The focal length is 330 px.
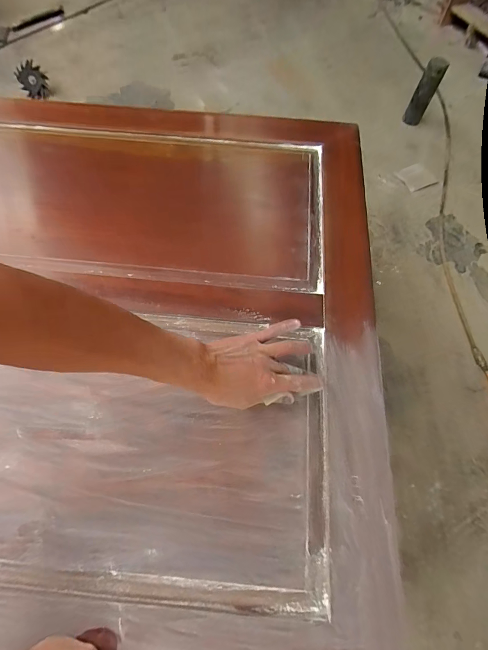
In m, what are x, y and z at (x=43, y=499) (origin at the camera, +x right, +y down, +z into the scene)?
(-0.236, 0.205, 0.388)

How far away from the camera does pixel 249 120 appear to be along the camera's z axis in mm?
665

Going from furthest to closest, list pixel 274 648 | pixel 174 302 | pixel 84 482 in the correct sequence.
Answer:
pixel 174 302
pixel 84 482
pixel 274 648

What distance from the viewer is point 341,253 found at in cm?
55.2

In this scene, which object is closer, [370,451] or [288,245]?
[370,451]

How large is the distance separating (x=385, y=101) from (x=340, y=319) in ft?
3.88

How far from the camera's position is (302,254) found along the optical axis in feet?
1.78

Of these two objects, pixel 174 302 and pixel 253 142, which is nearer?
pixel 174 302

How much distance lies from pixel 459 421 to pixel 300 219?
26.54 inches

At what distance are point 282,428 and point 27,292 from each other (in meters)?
0.32

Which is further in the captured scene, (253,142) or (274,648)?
(253,142)

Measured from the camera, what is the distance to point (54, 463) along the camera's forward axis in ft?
1.33

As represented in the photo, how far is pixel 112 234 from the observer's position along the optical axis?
557 mm

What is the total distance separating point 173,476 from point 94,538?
0.340ft

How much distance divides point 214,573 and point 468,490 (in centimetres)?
69.8

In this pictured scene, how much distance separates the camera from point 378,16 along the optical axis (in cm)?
151.3

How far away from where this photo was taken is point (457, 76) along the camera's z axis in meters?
1.33

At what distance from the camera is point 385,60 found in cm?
135.5

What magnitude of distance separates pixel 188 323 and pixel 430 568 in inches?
29.10

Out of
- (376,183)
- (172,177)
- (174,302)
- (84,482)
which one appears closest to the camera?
(84,482)

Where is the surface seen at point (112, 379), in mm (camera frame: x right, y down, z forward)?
(-180, 75, 452)

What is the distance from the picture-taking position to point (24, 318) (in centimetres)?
23.6

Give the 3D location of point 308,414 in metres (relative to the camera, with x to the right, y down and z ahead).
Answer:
(0.086, 0.118, 0.438)
